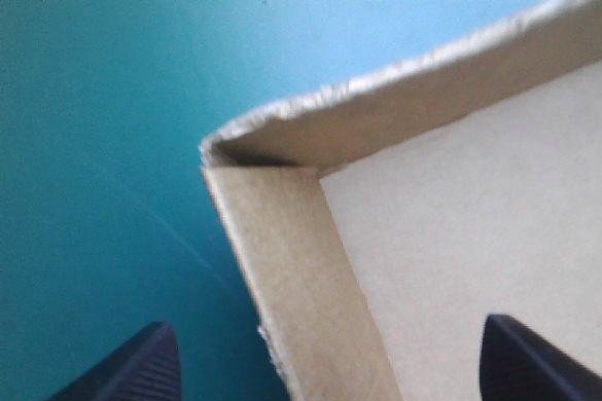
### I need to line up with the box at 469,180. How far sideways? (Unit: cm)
6.6 cm to the right

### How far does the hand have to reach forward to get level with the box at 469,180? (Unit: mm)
124 mm

